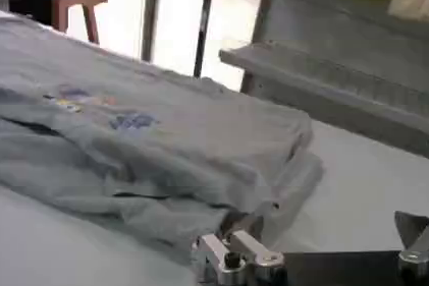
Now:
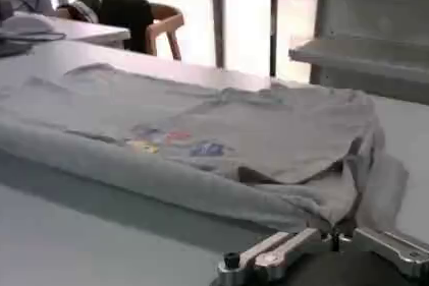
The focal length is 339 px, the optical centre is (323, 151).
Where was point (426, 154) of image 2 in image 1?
[335, 185]
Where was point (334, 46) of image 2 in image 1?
[271, 56]
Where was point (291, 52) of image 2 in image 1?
[224, 54]
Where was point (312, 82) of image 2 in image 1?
[242, 90]
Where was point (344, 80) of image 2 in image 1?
[278, 92]
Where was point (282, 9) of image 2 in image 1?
[218, 6]
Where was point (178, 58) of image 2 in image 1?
[95, 41]
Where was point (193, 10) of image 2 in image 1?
out of view
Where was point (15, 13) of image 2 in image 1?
out of view
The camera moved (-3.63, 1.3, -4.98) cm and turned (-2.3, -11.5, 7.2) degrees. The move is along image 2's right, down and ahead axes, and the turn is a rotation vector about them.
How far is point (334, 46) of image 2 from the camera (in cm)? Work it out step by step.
Match in image 1: (271, 56)
Lens distortion: small
With the camera's turn undone = (271, 56) rotated by (2.3, 11.5, -7.2) degrees = (327, 46)
Shift in x = 327 − 334 = -7 px, too small to triangulate
Estimated depth ≈ 126.9 cm
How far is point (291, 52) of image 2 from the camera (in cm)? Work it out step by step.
Match in image 1: (224, 54)
Lens distortion: small
With the camera's turn undone = (224, 54) rotated by (2.3, 11.5, -7.2) degrees = (282, 52)
Shift in x = 282 − 291 = -9 px, too small to triangulate
Estimated depth ≈ 119.4 cm
